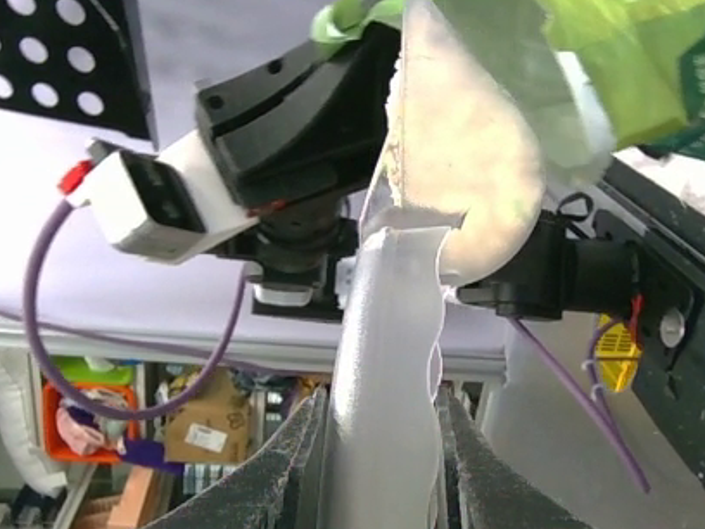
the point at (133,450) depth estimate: 2.5 meters
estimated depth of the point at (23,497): 2.7 meters
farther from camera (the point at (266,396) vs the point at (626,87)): the point at (266,396)
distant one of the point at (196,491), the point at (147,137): the point at (196,491)
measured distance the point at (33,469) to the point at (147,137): 2.4 meters
